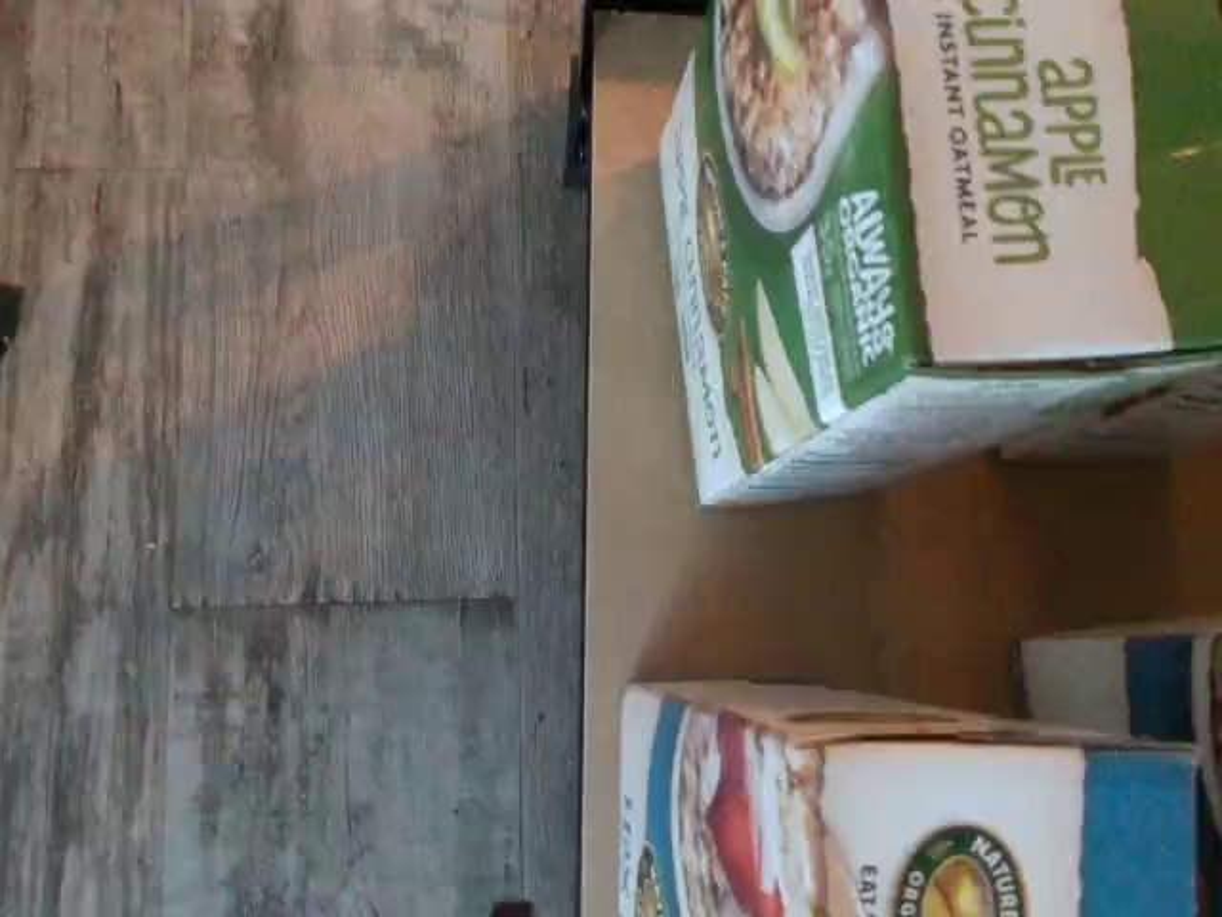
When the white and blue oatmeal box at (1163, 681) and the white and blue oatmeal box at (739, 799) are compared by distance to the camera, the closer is the white and blue oatmeal box at (739, 799).
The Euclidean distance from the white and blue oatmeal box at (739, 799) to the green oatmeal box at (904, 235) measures 4.1in.
